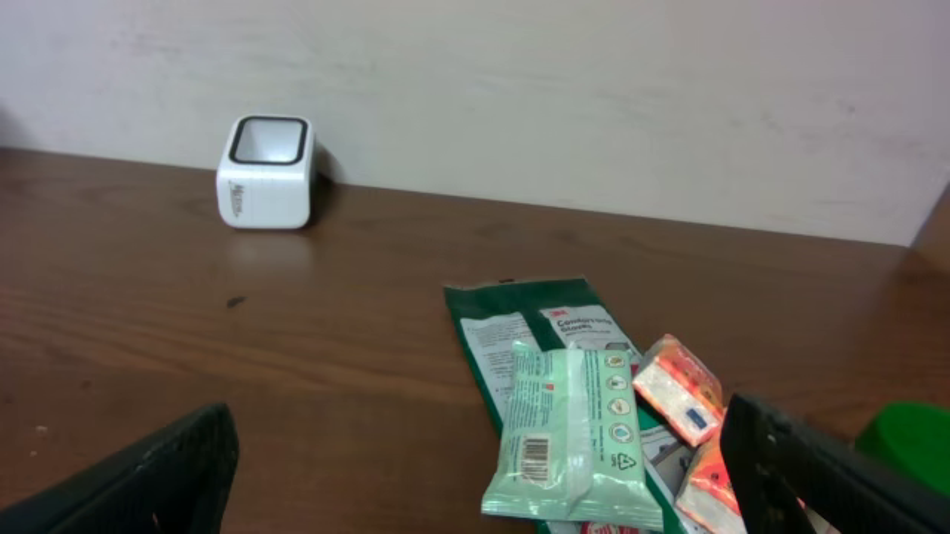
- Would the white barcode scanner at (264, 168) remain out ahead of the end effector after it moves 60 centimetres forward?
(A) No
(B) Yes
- (A) No
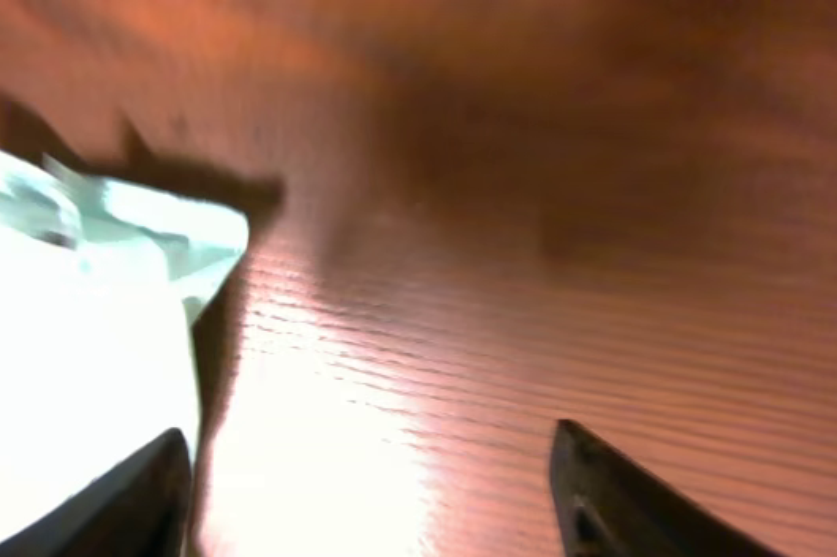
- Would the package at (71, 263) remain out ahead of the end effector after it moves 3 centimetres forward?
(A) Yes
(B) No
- (A) Yes
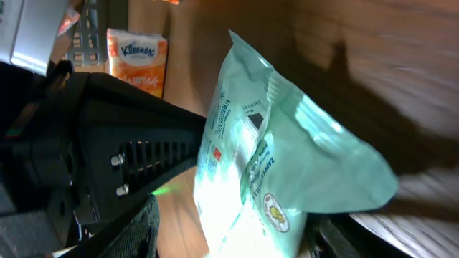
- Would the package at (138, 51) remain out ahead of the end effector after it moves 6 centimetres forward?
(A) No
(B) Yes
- (B) Yes
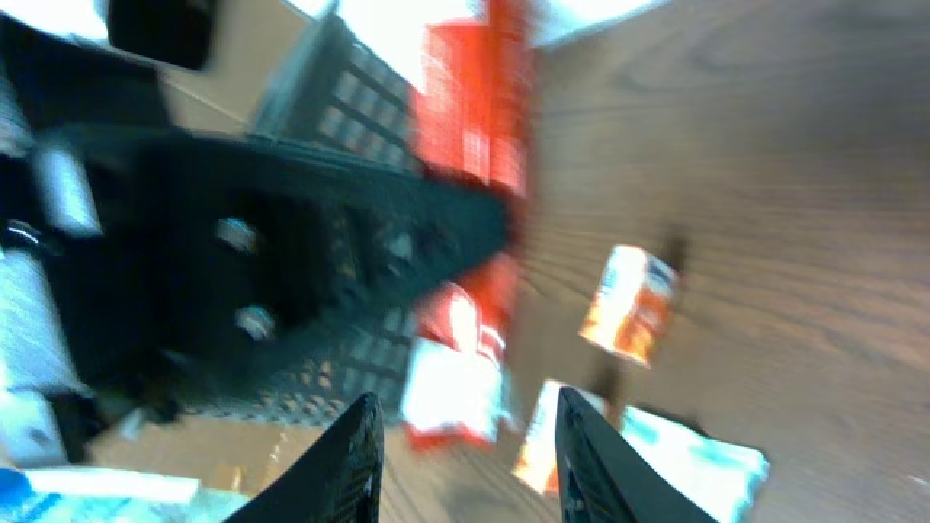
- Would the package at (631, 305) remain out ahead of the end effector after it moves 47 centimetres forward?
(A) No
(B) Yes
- (A) No
